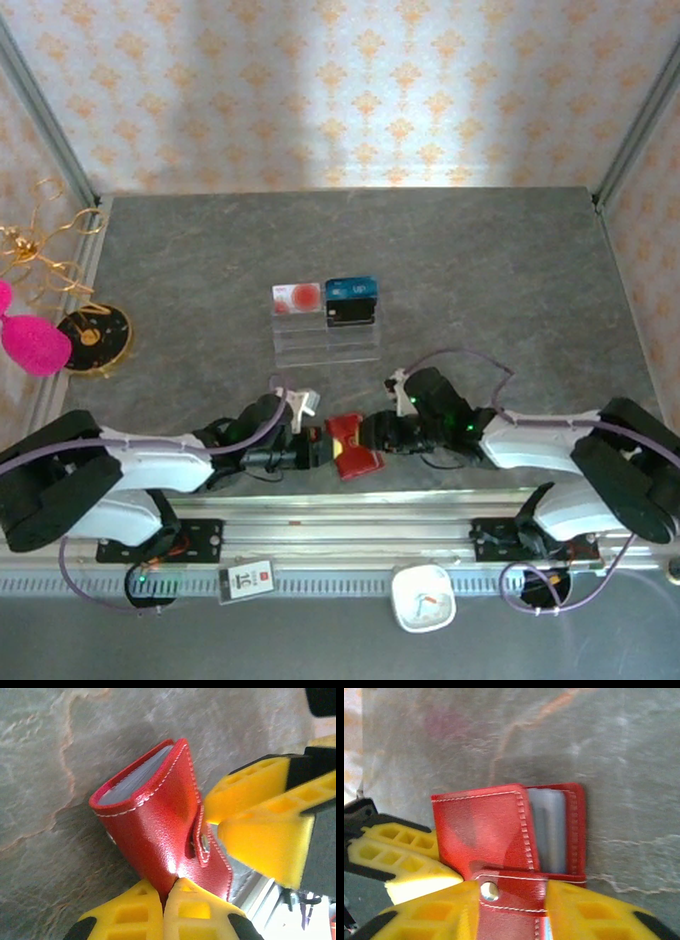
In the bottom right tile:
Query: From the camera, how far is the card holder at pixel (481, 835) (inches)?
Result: 3.9 in or so.
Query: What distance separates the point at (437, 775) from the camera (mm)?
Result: About 196 mm.
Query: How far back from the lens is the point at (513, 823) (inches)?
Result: Depth: 3.6 in.
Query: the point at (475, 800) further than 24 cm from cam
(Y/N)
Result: N.
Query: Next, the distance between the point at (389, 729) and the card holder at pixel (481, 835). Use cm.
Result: Close to 30.0 cm.
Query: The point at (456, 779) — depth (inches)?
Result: Its depth is about 6.7 in.
